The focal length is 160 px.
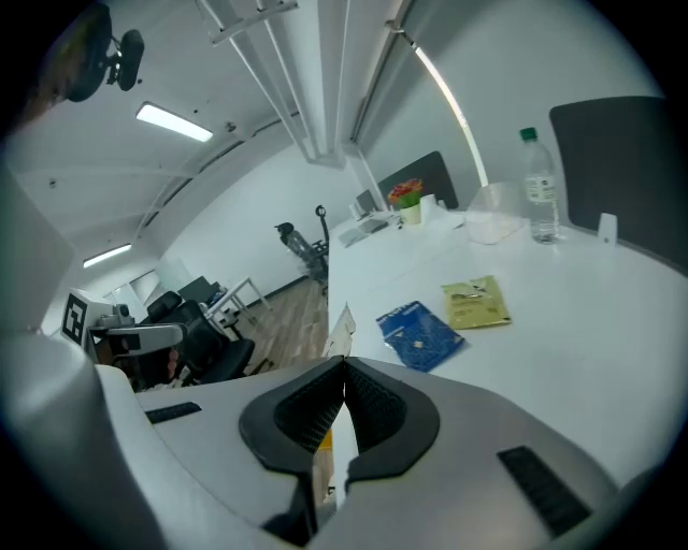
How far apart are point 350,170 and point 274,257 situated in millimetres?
2210

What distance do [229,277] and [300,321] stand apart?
2.476m

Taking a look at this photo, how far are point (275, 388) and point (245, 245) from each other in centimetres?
369.8

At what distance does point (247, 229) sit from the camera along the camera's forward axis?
2950mm

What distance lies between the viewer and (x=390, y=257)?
50.0 centimetres

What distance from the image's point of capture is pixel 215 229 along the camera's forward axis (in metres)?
2.860

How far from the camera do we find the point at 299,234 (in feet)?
7.029

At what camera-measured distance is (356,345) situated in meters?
0.262

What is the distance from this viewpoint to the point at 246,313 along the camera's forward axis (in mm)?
2990

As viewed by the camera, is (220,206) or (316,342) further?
(220,206)

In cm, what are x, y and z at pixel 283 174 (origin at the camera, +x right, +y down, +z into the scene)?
(-116.0, -196.7, 266.2)

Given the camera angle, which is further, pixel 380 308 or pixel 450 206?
pixel 450 206

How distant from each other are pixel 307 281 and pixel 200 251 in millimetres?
2654

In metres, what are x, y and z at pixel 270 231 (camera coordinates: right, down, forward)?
(-1.483, -0.939, 3.014)

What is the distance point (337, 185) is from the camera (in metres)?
2.808

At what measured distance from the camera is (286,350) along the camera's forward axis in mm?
1611

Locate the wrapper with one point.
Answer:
(341, 327)

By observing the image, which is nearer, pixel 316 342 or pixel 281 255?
pixel 316 342
